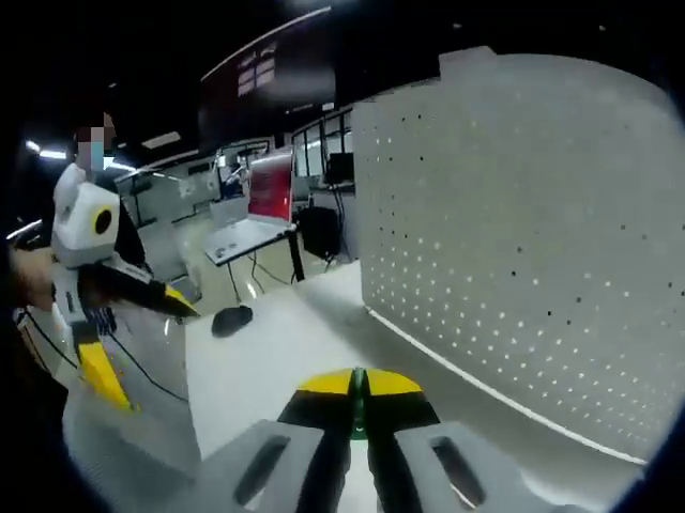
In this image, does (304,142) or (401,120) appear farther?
(304,142)

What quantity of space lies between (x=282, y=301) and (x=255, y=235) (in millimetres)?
256

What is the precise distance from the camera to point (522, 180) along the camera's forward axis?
0.15 metres

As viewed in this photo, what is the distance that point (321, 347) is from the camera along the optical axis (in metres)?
0.37

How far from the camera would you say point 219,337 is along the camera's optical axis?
1.268 ft

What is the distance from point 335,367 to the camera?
326 mm

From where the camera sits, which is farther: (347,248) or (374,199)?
(347,248)

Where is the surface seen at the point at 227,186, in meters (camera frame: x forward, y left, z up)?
(4.149, 2.775, 1.651)

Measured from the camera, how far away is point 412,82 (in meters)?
2.88

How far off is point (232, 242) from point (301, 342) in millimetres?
412

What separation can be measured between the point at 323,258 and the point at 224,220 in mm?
2532

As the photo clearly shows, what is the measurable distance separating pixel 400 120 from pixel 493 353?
0.32 m

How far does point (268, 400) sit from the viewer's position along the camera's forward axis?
0.27 metres

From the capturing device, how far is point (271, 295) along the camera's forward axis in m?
0.53

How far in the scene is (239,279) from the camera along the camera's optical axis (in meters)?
2.32

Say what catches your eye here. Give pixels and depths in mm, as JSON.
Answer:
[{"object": "red screen", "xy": [270, 184], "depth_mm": 691}, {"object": "plate", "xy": [535, 246], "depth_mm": 162}, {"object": "dark mouse", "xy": [231, 317], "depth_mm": 416}]

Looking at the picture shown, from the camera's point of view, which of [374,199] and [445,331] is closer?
[445,331]

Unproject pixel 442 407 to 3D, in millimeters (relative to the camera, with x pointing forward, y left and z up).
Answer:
(238, -115, -192)
